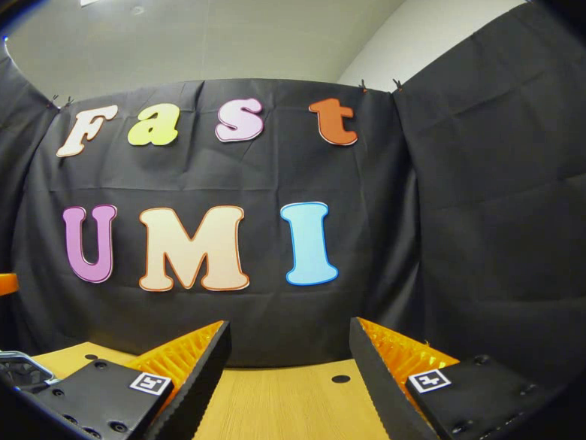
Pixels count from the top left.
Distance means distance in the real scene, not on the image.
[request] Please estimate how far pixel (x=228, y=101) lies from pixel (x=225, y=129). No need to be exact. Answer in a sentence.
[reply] The distance is about 18 cm.
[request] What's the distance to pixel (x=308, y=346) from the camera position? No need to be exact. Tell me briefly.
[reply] 67 cm, roughly.
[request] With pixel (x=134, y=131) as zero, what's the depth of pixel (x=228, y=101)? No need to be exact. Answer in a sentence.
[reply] That's about 12 cm.
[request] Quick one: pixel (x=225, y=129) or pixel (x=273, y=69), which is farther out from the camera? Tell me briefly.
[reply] Looks like pixel (x=273, y=69).
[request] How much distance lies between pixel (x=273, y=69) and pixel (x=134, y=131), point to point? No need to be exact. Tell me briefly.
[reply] About 188 cm apart.
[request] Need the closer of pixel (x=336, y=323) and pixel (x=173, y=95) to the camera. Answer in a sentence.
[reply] It looks like pixel (x=336, y=323) is nearer.
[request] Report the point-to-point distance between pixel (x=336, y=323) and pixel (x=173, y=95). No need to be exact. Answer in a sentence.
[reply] It comes to 122 cm.
